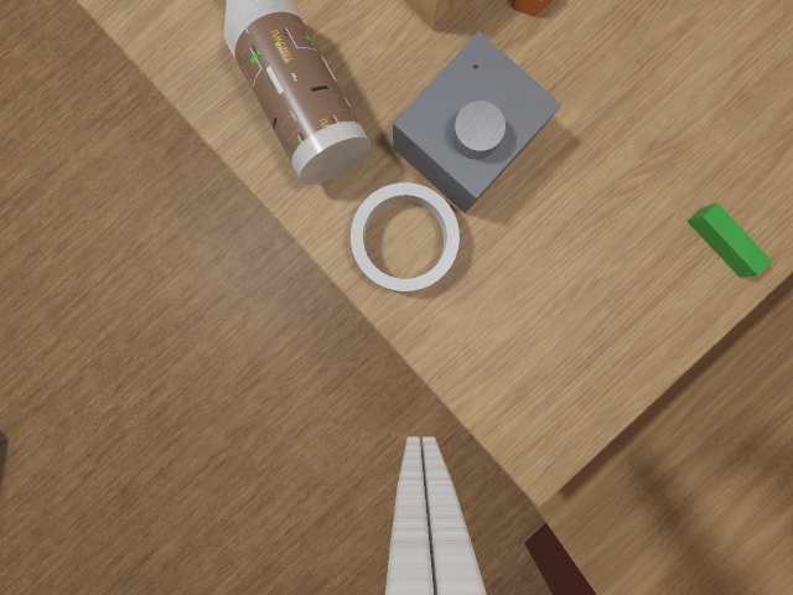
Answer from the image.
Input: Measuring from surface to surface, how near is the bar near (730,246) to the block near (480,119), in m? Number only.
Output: 0.166
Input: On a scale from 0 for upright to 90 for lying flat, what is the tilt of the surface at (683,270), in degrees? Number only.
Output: 90
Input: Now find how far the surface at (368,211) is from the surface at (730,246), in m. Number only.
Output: 0.331
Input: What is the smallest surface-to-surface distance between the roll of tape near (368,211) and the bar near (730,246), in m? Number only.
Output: 0.224
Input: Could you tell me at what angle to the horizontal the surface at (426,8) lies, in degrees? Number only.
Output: 90
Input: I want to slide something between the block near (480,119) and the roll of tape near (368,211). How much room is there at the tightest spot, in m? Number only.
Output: 0.010
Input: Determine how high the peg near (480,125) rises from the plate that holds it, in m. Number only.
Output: 0.018
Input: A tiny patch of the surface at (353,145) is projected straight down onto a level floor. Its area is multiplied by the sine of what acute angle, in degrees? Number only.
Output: 0
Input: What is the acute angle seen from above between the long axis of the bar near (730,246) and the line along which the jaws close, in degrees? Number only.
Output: 47
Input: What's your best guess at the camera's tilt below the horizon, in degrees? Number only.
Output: 89
